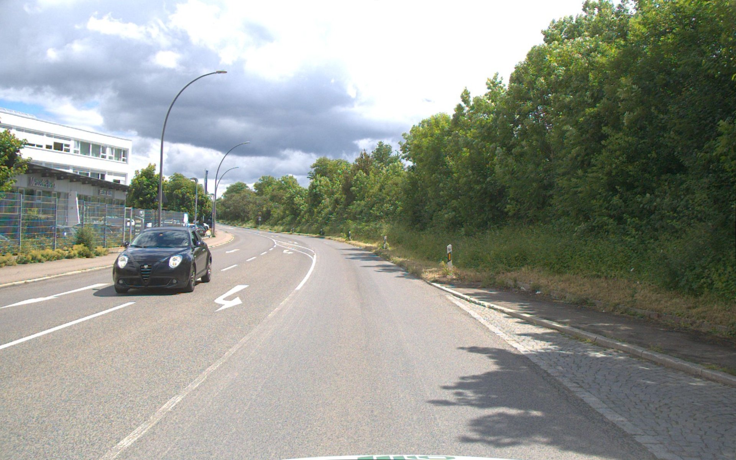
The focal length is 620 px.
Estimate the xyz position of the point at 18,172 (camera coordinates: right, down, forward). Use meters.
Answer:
(-12.96, -1.87, 22.57)

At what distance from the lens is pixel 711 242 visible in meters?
11.4

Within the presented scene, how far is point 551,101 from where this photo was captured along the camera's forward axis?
20.5 meters

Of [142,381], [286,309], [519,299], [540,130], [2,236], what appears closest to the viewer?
[142,381]

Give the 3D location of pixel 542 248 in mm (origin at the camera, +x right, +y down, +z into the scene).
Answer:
(4756, 586, 17460)

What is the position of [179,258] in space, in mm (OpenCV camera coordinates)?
(-4422, 691, 14035)

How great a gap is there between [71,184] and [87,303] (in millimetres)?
49531

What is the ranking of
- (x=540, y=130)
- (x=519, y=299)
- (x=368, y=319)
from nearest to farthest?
(x=368, y=319), (x=519, y=299), (x=540, y=130)

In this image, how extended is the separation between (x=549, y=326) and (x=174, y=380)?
6.27m

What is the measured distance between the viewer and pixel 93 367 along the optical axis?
6.62 m

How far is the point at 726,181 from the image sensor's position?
1216cm

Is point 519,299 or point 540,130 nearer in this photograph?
point 519,299

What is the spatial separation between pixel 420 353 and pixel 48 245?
18.9 meters

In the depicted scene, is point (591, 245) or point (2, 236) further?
point (2, 236)

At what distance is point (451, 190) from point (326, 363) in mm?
25422

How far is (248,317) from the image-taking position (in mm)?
10471

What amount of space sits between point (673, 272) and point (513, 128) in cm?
1260

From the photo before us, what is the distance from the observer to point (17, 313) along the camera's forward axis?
10680mm

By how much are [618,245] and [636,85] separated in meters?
3.96

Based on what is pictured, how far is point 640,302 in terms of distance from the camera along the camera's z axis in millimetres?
11650

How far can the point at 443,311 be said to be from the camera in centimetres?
1157

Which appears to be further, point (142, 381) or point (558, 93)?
point (558, 93)

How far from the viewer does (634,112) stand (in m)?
14.2
